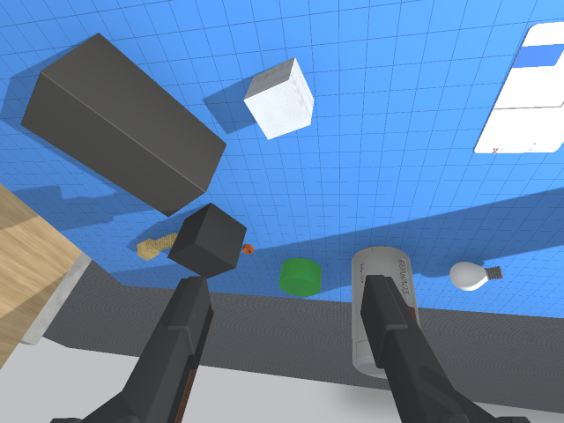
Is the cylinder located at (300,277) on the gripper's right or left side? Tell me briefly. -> Right, I think.
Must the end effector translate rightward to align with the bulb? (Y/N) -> Y
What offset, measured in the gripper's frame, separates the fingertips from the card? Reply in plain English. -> 6.1 in right, 2.7 in up and 4.1 in forward, relative to the hand.
